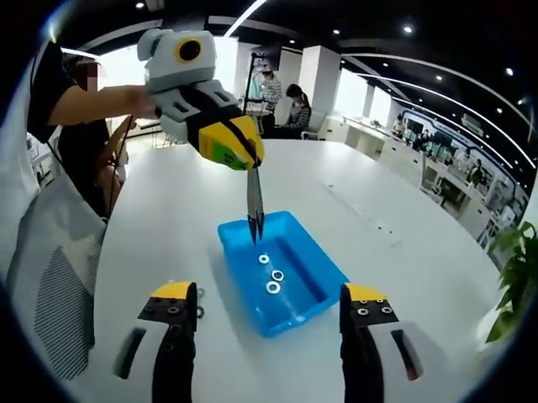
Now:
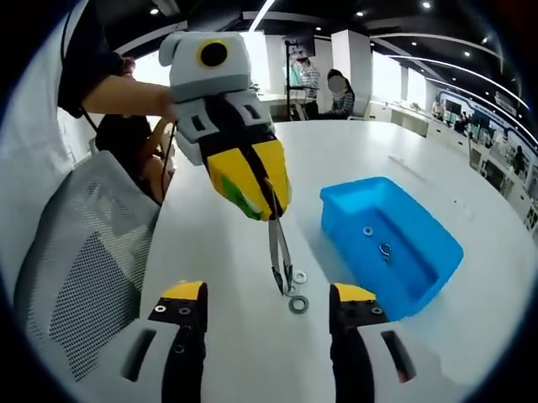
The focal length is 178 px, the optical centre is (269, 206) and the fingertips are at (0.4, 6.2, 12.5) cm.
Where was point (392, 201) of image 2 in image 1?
[291, 234]
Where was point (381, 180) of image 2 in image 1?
[283, 214]
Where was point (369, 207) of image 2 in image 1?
[270, 238]
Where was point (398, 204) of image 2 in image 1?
[295, 237]
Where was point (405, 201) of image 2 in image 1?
[301, 235]
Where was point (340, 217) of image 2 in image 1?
[233, 249]
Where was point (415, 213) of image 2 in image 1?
[308, 247]
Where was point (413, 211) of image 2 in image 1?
[306, 245]
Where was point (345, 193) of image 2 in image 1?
[243, 228]
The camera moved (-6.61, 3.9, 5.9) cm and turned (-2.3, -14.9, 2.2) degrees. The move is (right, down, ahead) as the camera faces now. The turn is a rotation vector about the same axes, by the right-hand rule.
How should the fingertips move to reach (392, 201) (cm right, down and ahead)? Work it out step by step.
In image 1: (291, 234)
Lens distortion: too large to triangulate
Depth by eye ≈ 21.6 cm
Right of the camera ≈ 17.9 cm
Down from the camera ≈ -0.6 cm
From the fingertips = (right, down, depth) − fingertips = (17.9, -0.6, 21.6) − (0.4, 6.2, 12.5) = (17.5, -6.8, 9.1) cm
If I closed now, would that point be between the fingertips? no
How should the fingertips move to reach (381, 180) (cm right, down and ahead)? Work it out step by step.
In image 1: (283, 214)
Lens distortion: too large to triangulate
Depth by eye ≈ 22.5 cm
Right of the camera ≈ 16.5 cm
Down from the camera ≈ -3.7 cm
From the fingertips = (right, down, depth) − fingertips = (16.5, -3.7, 22.5) − (0.4, 6.2, 12.5) = (16.1, -9.9, 10.0) cm
If I closed now, would that point be between the fingertips? no
